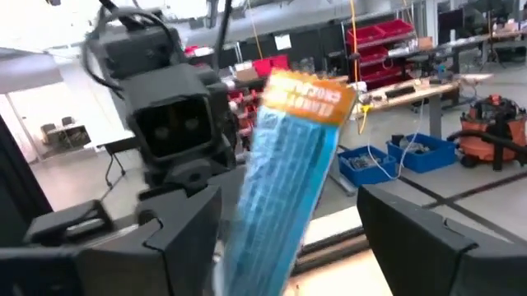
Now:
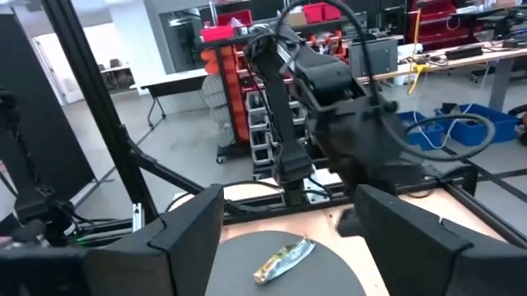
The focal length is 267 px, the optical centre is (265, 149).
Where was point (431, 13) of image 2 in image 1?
[368, 56]
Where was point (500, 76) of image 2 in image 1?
[433, 107]
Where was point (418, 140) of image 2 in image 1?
[376, 172]
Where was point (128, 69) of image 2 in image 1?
[83, 126]
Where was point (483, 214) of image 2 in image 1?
hidden
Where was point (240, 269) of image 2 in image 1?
out of view
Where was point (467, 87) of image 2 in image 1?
[410, 117]
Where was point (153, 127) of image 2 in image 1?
[112, 186]
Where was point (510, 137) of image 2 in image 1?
[453, 161]
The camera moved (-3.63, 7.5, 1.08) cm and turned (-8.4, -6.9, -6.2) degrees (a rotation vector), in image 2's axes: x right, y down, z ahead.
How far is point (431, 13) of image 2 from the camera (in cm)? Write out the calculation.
Match in image 1: (368, 56)
Lens distortion: small
Without the rotation = (368, 56) rotated by (8.4, 6.9, 6.2) degrees = (428, 17)
Disparity in y = 17 - 13 = 4 px, too small to triangulate
Estimated depth: about 394.9 cm
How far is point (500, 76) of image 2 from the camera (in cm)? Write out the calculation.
Match in image 1: (433, 107)
Lens distortion: small
Without the rotation = (433, 107) rotated by (8.4, 6.9, 6.2) degrees = (495, 83)
Disparity in y = 83 - 76 = 7 px, too small to triangulate
Estimated depth: about 238.8 cm
